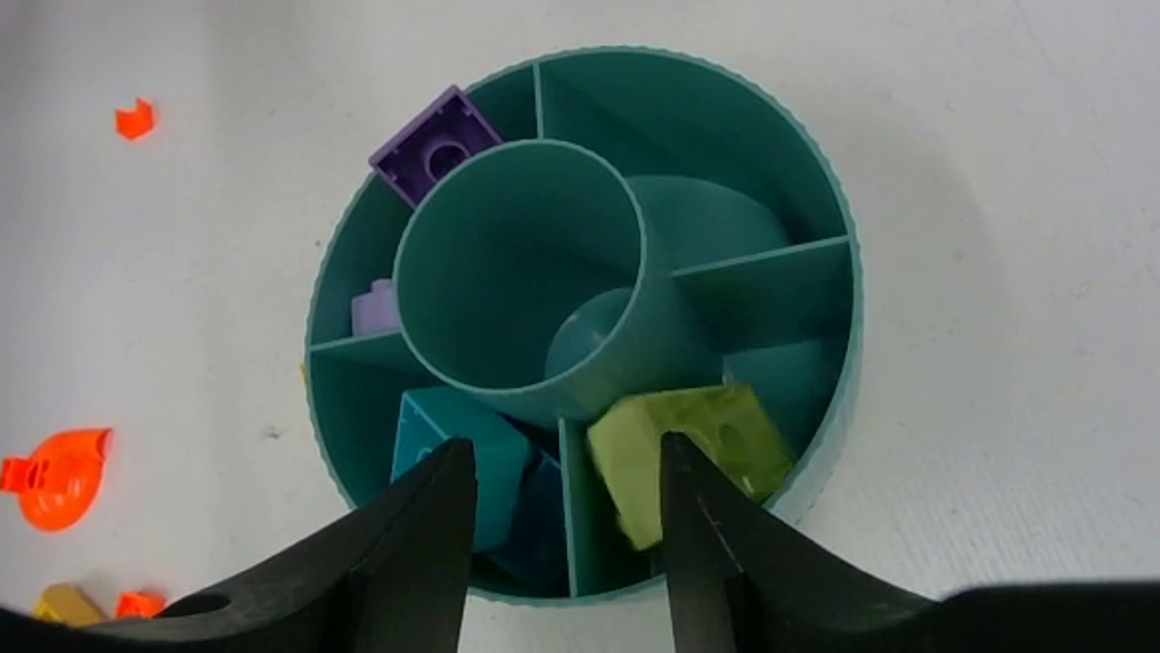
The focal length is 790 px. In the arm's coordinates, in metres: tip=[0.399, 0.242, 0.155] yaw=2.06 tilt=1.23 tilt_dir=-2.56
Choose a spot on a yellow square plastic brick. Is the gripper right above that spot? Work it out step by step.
Yellow square plastic brick: at (725, 419)
Spot straight below the gripper: (621, 492)
Gap right in the picture ≈ 0.025 m
Gap up in the picture ≈ 0.017 m
Picture right, in the arm's axes = (cos(yaw), sin(yaw)) = (cos(2.06), sin(2.06)) = (-0.470, 0.883)
Picture up, in the arm's axes = (-sin(yaw), cos(yaw)) = (-0.883, -0.470)
Move = gap right · picture right + gap up · picture up = 0.025 · (-0.470, 0.883) + 0.017 · (-0.883, -0.470) = (-0.027, 0.014) m
Target = tip + move = (0.399, 0.242) + (-0.027, 0.014) = (0.372, 0.256) m
Distance to move = √((-0.027)² + 0.014²) = 0.030 m
Lined up (within 0.02 m)? 0.030 ≥ 0.02, so no
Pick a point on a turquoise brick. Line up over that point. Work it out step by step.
Turquoise brick: at (438, 417)
Spot straight below the gripper: (621, 492)
Gap right in the picture ≈ -0.042 m
Gap up in the picture ≈ 0.019 m
Picture right, in the arm's axes = (cos(yaw), sin(yaw)) = (cos(2.06), sin(2.06)) = (-0.470, 0.883)
Picture up, in the arm's axes = (-sin(yaw), cos(yaw)) = (-0.883, -0.470)
Move = gap right · picture right + gap up · picture up = -0.042 · (-0.470, 0.883) + 0.019 · (-0.883, -0.470) = (0.003, -0.046) m
Target = tip + move = (0.399, 0.242) + (0.003, -0.046) = (0.402, 0.196) m
Distance to move = √(0.003² + (-0.046)²) = 0.046 m
Lined up before moving (within 0.02 m)? 0.046 ≥ 0.02, so no
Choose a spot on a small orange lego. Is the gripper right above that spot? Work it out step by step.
Small orange lego: at (54, 482)
Spot straight below the gripper: (621, 492)
Gap right in the picture ≈ -0.283 m
Gap up in the picture ≈ 0.035 m
Picture right, in the arm's axes = (cos(yaw), sin(yaw)) = (cos(2.06), sin(2.06)) = (-0.470, 0.883)
Picture up, in the arm's axes = (-sin(yaw), cos(yaw)) = (-0.883, -0.470)
Move = gap right · picture right + gap up · picture up = -0.283 · (-0.470, 0.883) + 0.035 · (-0.883, -0.470) = (0.102, -0.266) m
Target = tip + move = (0.399, 0.242) + (0.102, -0.266) = (0.501, -0.024) m
Distance to move = √(0.102² + (-0.266)²) = 0.285 m
Lined up (within 0.02 m)? 0.285 ≥ 0.02, so no
